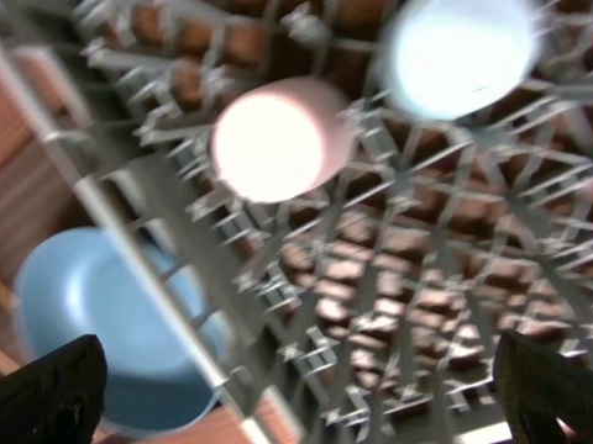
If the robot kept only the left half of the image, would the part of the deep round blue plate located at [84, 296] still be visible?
yes

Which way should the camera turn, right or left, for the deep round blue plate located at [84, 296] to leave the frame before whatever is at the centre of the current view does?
right

